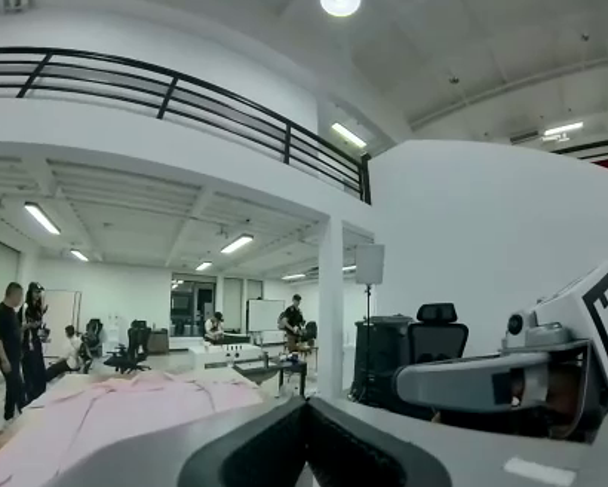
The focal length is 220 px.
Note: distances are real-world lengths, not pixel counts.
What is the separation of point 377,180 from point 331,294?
2.184 metres

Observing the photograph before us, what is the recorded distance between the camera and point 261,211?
3456 millimetres

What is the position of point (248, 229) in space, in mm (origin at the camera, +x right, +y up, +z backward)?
(-1027, 277, -4149)

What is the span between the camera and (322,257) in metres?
2.932

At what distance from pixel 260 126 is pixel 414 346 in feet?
10.007

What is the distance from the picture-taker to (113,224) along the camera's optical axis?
11.188 feet

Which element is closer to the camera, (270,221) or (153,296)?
(270,221)

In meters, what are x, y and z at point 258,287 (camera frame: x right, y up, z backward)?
(-1.336, -1.264, -6.417)

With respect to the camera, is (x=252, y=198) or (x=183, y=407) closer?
(x=183, y=407)

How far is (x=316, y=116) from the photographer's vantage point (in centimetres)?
374.5

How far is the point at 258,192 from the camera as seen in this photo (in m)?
2.363

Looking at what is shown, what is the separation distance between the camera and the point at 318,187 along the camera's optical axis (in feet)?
9.509

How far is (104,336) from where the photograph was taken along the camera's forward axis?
456.4cm

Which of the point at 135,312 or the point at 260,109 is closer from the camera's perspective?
the point at 260,109

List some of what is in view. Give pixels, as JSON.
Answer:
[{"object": "pink shirt", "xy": [97, 413]}]

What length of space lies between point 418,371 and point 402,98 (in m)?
6.671

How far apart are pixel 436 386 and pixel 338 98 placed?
476.8 centimetres

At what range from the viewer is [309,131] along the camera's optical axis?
10.602 feet
